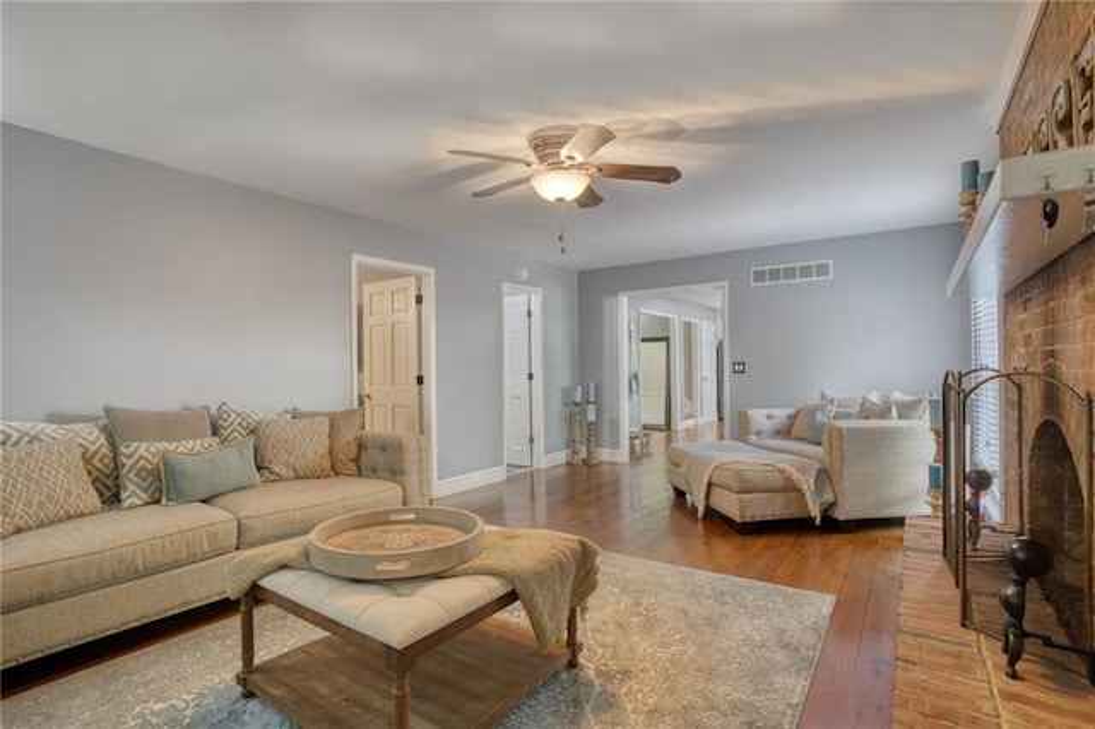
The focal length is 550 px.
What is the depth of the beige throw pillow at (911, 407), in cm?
430.1
